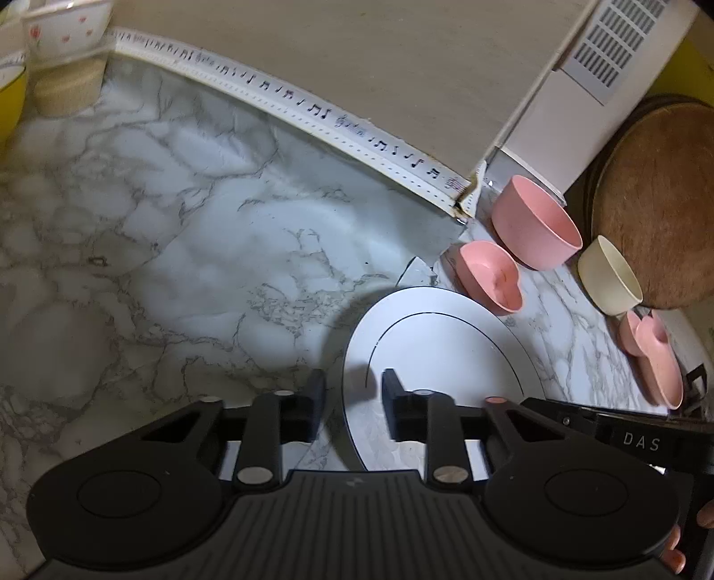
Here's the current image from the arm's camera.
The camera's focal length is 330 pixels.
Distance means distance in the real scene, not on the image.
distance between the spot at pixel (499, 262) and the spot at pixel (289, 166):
0.202m.
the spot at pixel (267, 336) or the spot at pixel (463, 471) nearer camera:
The spot at pixel (463, 471).
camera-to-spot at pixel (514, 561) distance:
0.035m.
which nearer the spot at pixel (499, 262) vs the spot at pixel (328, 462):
The spot at pixel (328, 462).
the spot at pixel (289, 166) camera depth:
0.248m.
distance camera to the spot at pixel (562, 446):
0.062m.
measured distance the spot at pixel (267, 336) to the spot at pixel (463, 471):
0.139m.
